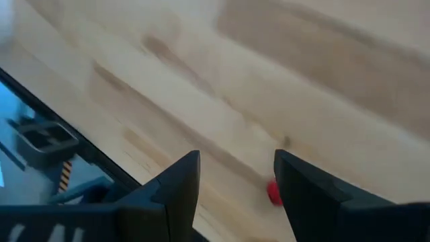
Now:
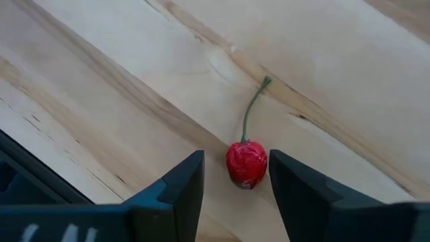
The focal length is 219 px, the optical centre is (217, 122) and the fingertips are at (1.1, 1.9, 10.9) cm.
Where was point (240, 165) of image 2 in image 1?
[276, 193]
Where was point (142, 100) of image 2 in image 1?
[212, 152]
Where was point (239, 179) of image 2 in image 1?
[275, 201]
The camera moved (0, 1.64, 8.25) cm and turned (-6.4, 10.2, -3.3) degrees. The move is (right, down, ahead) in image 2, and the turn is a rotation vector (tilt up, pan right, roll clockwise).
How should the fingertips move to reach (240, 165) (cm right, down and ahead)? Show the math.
Same point in image 1: (276, 193)
Lens distortion: small
Without the rotation = (276, 193) rotated by (6.4, -10.2, 3.3) degrees = (231, 167)
Parallax in x = 231 - 240 = -9 px, too small to triangulate
Estimated depth: about 10.6 cm
Right of the camera = (x - centre x) * depth / focal length = (240 - 217) * 10.6 / 219 = 1.1 cm
Down from the camera = (y - centre y) * depth / focal length = (165 - 122) * 10.6 / 219 = 2.1 cm
From the fingertips = (right, down, depth) - fingertips = (1.1, 2.1, 10.6) - (1.1, 1.9, 10.9) = (0.0, 0.2, -0.3) cm
Between the fingers? yes
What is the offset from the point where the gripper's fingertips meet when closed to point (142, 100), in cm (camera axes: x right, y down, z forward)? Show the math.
Same point in image 1: (212, 152)
Lens distortion: small
Without the rotation = (212, 152) rotated by (6.4, -10.2, 3.3) degrees = (172, 126)
Parallax in x = 172 - 142 = 30 px
Pixels from centre = 172 - 217 = -45 px
Depth = (focal length * move right - pixels from centre * move ahead) / parallax = (219 * 0 - (-45) * 8.25) / 30 = (0 - (-371.25)) / 30 = 371.25 / 30 = 12.4 cm
Right of the camera = (x - centre x) * depth / focal length = (142 - 217) * 12.4 / 219 = -4.2 cm
Down from the camera = (y - centre y) * depth / focal length = (100 - 122) * 12.4 / 219 = -1.2 cm
From the fingertips = (right, down, depth) - fingertips = (-4.2, -1.2, 12.4) - (1.1, 1.9, 10.9) = (-5.3, -3.1, 1.5) cm
Between the fingers? no
